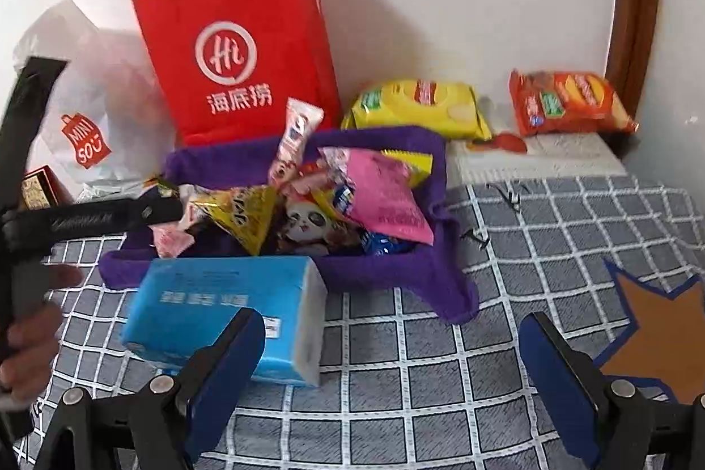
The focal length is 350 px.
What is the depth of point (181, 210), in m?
0.21
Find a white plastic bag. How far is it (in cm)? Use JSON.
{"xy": [108, 131], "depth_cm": 35.9}
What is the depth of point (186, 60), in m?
0.35
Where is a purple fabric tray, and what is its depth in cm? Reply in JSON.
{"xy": [429, 272], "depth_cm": 25.8}
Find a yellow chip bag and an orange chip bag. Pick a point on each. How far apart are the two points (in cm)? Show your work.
Yellow chip bag: at (445, 108), depth: about 43.4 cm
Orange chip bag: at (549, 100), depth: about 43.3 cm
Offset across the image: about 15.2 cm
Depth offset = 43.4 - 43.3 = 0.1 cm
Straight-line distance = sqrt(offset across the image^2 + depth offset^2) = sqrt(15.2^2 + 0.1^2) = 15.2 cm
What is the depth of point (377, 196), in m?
0.26
